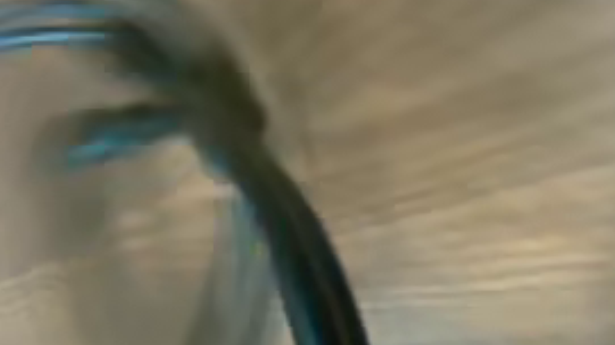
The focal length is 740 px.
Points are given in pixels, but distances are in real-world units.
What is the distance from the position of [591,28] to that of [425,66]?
0.132 feet

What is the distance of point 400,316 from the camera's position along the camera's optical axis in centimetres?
21.0

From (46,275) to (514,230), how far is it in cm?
27.2

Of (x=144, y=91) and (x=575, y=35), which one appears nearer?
(x=575, y=35)

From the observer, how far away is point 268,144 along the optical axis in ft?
0.71

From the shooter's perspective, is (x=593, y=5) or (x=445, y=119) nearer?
(x=593, y=5)

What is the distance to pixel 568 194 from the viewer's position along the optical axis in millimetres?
152

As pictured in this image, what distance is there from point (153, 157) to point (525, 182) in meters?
0.15

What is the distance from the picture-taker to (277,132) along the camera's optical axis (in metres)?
0.21

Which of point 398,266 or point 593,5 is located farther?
point 398,266

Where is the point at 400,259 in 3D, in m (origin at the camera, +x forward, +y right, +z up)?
(0.200, 0.026, -0.024)

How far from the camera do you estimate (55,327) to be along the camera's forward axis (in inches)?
15.12

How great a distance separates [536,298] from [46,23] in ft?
0.64

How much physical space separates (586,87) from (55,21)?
0.19m

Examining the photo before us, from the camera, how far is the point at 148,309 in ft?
1.07

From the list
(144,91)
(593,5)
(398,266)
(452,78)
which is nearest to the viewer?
(593,5)

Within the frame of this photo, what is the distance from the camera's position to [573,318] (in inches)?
6.53

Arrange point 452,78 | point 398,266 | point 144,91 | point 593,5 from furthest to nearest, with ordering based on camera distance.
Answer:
point 144,91, point 398,266, point 452,78, point 593,5

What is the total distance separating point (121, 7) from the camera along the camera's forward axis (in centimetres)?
23.7

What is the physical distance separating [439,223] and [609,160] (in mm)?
51

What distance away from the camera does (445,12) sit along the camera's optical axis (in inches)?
6.12

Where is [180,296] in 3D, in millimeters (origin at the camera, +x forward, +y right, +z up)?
(302, -51, -51)

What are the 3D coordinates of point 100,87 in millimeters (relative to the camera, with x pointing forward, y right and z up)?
(270, -70, 29)
